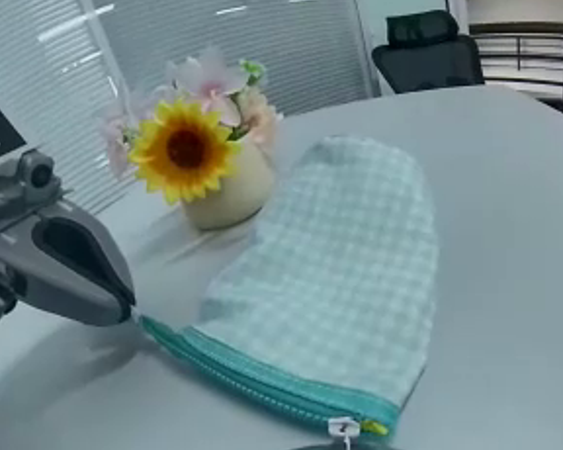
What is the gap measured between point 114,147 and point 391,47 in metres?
1.36

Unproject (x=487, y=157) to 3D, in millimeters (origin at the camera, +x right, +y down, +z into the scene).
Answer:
(233, -92, 299)

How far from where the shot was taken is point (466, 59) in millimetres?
1169

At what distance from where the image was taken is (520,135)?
1.075ft

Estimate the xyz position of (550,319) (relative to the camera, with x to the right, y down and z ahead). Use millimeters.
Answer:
(143, 44, 111)

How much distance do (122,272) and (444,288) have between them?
232mm

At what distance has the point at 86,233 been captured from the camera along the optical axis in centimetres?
23.1

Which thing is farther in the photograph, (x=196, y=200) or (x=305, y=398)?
(x=196, y=200)

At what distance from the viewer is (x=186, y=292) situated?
26.2cm

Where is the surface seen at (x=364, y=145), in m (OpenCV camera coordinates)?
(0.053, -0.054, 0.196)

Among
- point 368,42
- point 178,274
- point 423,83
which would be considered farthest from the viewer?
point 368,42

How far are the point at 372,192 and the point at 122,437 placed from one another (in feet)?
0.71

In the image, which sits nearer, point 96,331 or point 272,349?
point 272,349

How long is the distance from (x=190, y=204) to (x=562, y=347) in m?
0.36

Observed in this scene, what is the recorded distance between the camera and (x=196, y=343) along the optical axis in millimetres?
168

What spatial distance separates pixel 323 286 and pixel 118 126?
27.4 centimetres

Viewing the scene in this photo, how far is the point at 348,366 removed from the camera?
0.12 metres

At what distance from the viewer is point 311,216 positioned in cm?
19.4

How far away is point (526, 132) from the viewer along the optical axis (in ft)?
1.10

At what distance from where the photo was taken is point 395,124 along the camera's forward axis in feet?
1.66

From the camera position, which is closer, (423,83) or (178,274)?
(178,274)

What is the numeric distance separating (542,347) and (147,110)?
37.5 centimetres

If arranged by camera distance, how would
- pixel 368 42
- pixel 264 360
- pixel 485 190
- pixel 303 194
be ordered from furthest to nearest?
pixel 368 42 → pixel 485 190 → pixel 303 194 → pixel 264 360
